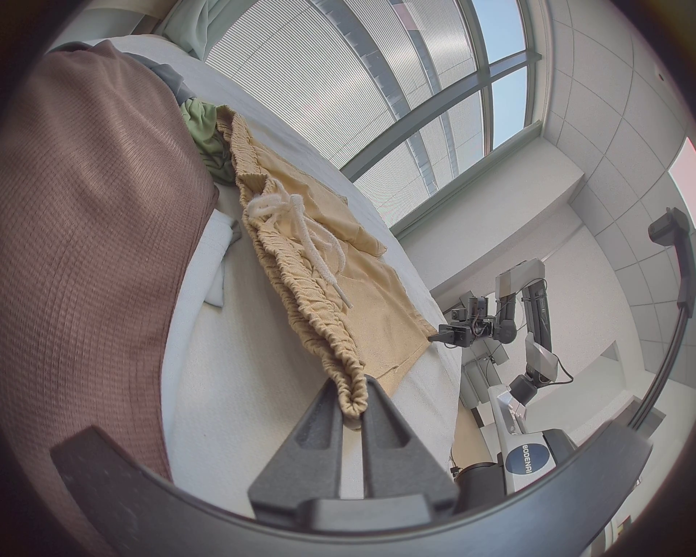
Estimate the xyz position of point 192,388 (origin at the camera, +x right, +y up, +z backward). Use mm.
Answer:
(-76, -54, -67)

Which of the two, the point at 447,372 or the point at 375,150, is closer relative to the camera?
the point at 447,372

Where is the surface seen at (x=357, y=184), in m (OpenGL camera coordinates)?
(0.084, 0.835, -1.554)

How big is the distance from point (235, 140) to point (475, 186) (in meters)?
2.59

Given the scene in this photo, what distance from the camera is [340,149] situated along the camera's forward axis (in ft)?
4.16

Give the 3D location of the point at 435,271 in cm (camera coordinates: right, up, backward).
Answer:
(102.9, 8.6, -209.3)

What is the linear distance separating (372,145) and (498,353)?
267.9cm

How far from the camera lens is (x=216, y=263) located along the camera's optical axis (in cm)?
11.0

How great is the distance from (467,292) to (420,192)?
1.44 m

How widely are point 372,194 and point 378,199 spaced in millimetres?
108

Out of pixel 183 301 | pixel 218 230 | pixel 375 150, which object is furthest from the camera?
pixel 375 150

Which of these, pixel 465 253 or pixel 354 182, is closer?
pixel 354 182

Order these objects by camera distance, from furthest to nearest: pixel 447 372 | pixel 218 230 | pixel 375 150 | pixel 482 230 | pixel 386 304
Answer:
1. pixel 482 230
2. pixel 375 150
3. pixel 447 372
4. pixel 386 304
5. pixel 218 230

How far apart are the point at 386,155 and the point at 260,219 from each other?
1.64m

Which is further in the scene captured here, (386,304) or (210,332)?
(386,304)

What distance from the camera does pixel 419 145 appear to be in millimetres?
1419

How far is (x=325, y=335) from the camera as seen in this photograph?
0.287 feet

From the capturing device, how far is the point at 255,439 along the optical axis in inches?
2.92

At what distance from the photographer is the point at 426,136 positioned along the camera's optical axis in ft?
4.44

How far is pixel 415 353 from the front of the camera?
305 millimetres

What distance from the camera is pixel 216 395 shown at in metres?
0.07

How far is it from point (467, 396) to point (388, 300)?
2621mm

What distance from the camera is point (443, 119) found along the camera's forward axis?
1239 mm
